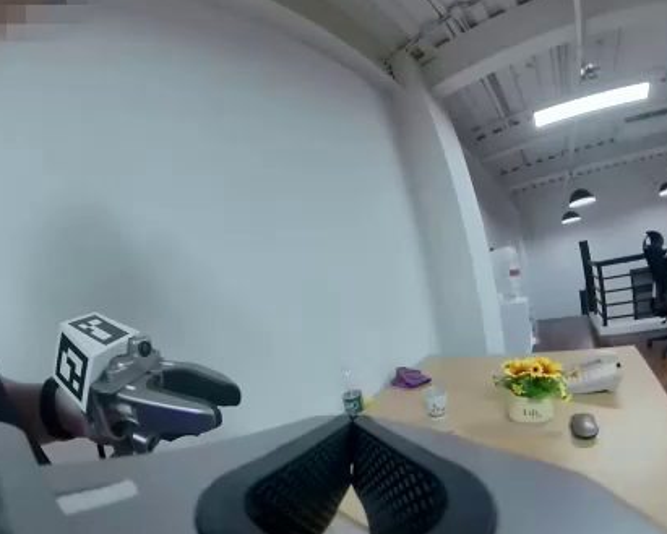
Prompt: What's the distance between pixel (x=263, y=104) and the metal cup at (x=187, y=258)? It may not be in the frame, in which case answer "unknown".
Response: unknown

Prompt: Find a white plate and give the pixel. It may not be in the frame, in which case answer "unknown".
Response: unknown

Prompt: I want to know how far the cup at (x=435, y=404) is from the camera. It may not be in the frame, in which case answer "unknown".
Response: about 0.612 metres

